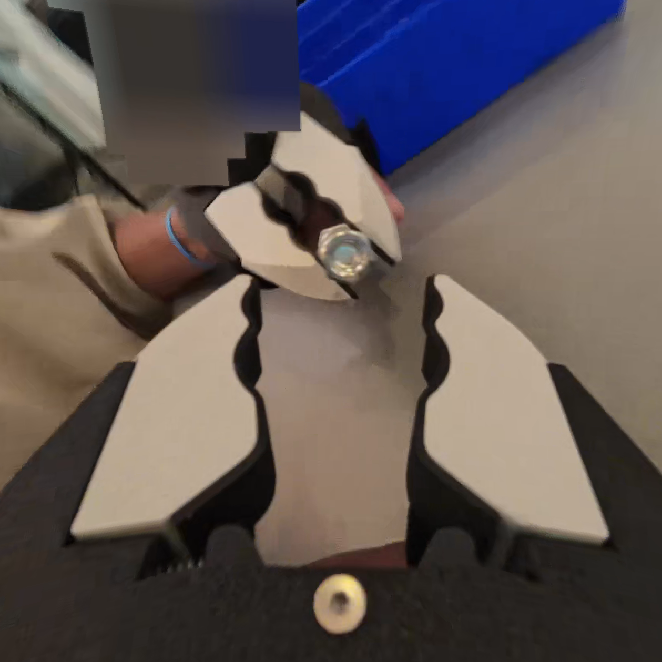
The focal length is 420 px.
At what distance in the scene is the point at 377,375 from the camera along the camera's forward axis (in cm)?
26.7

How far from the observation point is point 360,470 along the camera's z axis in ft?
0.788

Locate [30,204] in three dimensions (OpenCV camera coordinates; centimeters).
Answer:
(-272.8, -117.6, 393.8)

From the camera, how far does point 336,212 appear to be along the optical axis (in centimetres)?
17.8

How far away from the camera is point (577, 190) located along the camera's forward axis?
25.9 cm

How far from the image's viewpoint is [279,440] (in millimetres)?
281

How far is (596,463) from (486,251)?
22.3 centimetres

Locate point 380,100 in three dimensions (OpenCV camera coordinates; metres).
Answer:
(0.040, -0.177, 0.314)

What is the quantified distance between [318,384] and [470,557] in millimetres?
232

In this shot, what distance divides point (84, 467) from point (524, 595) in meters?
0.067

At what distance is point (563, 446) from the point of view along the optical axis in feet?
0.237

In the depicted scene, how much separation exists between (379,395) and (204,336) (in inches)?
6.88

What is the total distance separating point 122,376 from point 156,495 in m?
0.031

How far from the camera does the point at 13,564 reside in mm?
60

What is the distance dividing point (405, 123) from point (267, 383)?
235 millimetres

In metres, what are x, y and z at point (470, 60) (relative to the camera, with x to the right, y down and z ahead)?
(0.110, -0.210, 0.313)

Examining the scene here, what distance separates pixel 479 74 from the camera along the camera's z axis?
0.325 metres

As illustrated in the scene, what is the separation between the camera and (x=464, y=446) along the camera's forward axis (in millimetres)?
73
